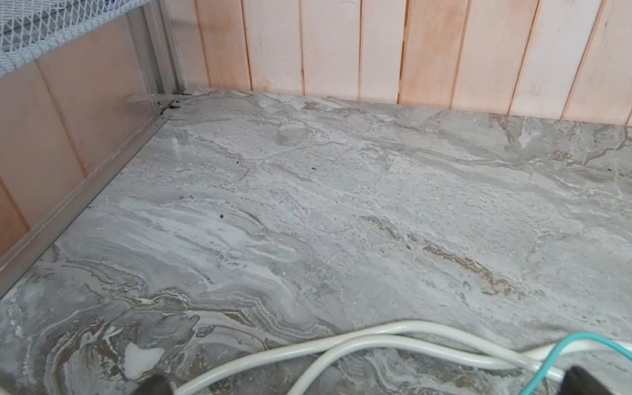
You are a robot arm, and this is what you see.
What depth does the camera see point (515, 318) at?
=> 23.8 centimetres
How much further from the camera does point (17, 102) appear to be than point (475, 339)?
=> 13.9 centimetres
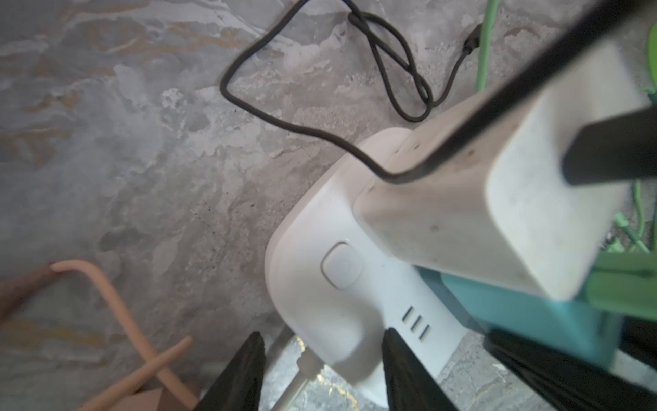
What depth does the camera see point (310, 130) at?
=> 11.8 centimetres
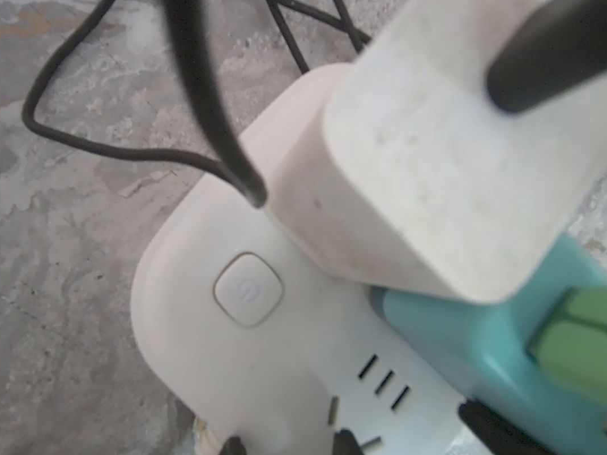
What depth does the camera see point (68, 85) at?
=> 11.4 centimetres
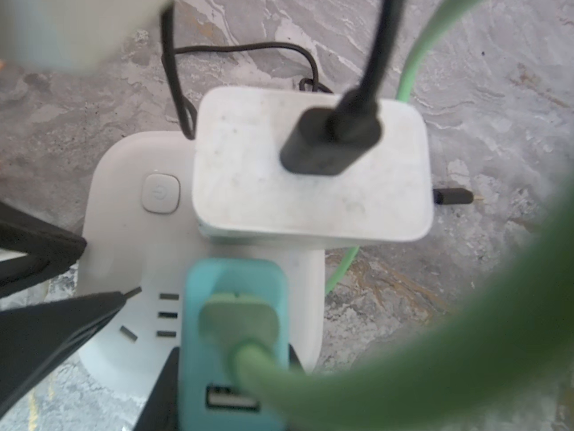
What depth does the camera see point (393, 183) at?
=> 7.0 centimetres
